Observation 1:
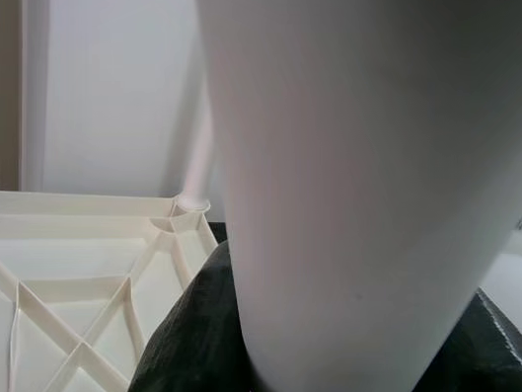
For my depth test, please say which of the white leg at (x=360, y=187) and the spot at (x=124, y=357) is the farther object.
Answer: spot at (x=124, y=357)
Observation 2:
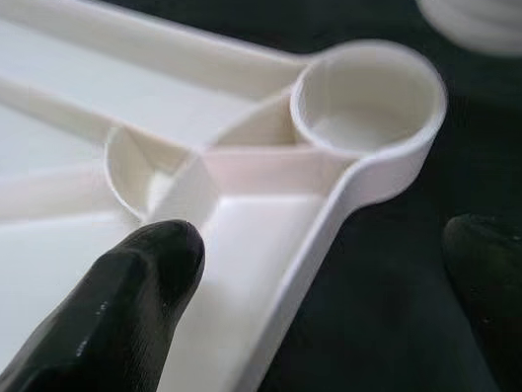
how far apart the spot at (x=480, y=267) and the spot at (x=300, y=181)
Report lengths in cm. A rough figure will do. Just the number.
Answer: 7
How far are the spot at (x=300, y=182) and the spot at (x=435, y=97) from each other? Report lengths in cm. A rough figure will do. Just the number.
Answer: 5
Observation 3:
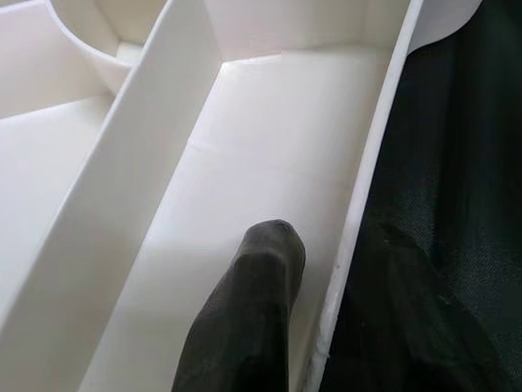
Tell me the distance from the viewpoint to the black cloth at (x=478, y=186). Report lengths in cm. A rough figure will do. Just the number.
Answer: 12
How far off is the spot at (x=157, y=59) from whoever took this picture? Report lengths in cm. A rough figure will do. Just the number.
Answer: 14
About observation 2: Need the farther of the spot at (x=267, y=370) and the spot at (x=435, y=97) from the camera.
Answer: spot at (x=435, y=97)
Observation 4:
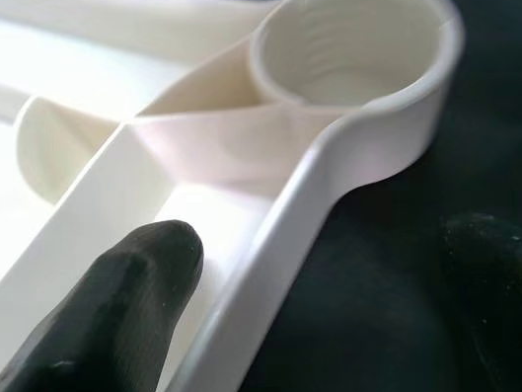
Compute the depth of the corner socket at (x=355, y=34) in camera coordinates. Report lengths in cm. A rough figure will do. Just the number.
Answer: 12
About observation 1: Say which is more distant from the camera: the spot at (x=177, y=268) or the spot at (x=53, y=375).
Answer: spot at (x=177, y=268)
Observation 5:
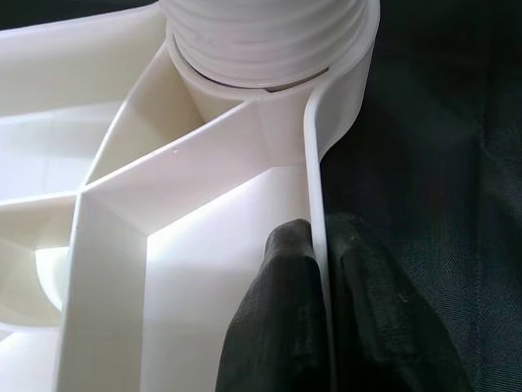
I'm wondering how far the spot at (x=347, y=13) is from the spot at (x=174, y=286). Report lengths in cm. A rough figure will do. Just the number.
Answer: 10
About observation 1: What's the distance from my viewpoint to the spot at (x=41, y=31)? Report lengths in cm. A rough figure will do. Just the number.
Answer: 46
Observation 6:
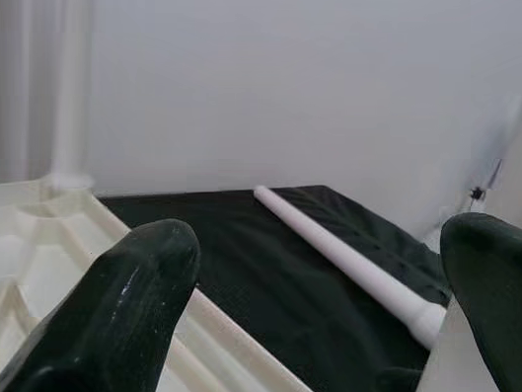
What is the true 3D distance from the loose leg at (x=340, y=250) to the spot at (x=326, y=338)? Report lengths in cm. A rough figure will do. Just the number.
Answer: 15
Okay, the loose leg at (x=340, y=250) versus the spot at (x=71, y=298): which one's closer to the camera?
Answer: spot at (x=71, y=298)
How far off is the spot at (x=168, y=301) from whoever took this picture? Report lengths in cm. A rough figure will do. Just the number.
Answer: 7
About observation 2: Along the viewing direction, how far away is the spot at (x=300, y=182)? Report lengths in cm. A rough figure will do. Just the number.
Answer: 14
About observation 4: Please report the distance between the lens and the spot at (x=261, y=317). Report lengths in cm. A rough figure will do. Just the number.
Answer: 9
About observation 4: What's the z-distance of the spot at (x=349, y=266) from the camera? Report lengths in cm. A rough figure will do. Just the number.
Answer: 10
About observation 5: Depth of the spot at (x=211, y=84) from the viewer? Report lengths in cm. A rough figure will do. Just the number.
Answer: 12
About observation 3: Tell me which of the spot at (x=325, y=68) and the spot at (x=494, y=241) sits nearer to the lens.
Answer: spot at (x=494, y=241)
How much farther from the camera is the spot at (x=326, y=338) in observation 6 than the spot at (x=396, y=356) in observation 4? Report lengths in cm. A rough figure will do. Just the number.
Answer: 31
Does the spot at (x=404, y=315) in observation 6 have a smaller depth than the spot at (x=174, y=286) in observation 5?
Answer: no
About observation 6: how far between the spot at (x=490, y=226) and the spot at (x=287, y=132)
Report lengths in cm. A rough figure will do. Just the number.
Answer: 66
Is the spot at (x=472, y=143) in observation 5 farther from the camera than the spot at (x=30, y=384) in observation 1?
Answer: no
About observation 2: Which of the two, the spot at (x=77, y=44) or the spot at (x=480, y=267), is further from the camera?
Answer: spot at (x=77, y=44)
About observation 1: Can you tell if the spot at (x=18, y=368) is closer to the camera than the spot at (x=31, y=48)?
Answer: yes
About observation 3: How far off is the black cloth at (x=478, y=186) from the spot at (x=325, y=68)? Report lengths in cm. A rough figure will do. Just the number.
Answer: 8
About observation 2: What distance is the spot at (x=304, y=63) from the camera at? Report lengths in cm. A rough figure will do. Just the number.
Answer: 15
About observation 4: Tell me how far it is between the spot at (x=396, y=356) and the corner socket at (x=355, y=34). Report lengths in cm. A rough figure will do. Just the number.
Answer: 9
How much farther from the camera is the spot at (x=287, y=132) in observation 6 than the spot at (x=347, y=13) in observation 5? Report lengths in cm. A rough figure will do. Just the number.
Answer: 63
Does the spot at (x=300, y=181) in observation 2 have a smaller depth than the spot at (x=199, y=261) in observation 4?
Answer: no
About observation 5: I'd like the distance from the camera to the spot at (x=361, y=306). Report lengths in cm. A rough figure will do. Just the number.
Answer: 6
